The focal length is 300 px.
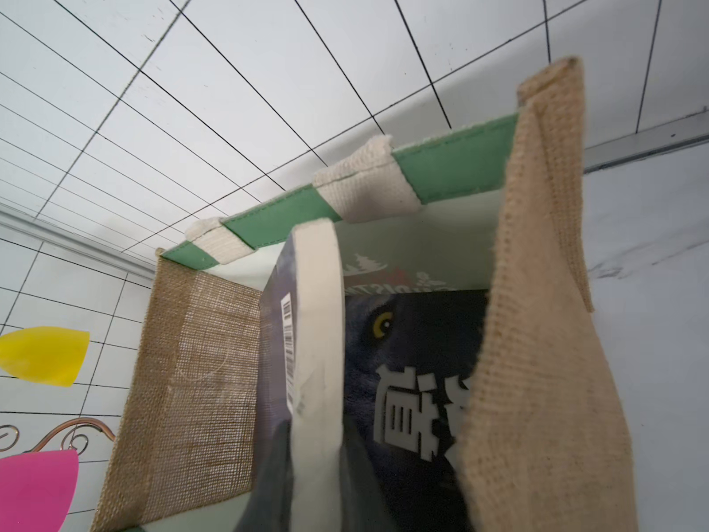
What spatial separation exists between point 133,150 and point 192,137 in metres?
0.10

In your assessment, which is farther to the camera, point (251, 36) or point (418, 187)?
point (251, 36)

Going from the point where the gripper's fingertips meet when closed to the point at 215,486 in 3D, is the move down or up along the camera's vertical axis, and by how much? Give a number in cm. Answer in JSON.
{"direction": "down", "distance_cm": 11.1}

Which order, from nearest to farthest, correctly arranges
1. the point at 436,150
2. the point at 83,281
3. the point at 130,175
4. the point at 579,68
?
1. the point at 579,68
2. the point at 436,150
3. the point at 130,175
4. the point at 83,281

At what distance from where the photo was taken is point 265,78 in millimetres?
265

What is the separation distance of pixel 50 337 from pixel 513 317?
606 mm

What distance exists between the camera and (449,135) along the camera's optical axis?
9.8cm

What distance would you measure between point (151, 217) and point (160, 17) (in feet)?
1.19

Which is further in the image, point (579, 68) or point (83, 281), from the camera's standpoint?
point (83, 281)

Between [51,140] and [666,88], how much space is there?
2.114ft

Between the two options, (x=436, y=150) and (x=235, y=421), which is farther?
(x=235, y=421)

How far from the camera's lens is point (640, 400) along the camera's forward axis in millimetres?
237

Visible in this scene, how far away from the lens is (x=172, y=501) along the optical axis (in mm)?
196

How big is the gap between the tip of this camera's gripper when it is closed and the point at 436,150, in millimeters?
95

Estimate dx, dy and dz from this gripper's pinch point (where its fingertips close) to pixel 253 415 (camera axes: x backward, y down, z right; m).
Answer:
(-0.160, 0.073, -0.079)

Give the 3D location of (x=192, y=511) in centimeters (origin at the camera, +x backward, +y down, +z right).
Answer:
(-20.3, 16.7, -11.8)

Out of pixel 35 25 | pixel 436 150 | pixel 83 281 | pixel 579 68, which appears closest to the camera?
pixel 579 68

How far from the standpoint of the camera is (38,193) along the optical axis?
44.7 centimetres

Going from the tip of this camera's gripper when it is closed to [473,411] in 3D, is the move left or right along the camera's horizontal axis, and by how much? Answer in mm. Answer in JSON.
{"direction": "right", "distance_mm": 37}

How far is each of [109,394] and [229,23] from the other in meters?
0.74

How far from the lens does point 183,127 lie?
1.036 ft

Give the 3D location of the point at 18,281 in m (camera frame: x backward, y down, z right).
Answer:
(-0.503, 0.029, -0.660)

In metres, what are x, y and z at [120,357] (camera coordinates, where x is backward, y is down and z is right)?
(-0.633, 0.202, -0.549)

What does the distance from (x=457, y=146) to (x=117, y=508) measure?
0.26 m

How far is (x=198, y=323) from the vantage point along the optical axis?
0.23 m

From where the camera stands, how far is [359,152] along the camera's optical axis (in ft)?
0.38

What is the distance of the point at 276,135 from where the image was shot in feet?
1.06
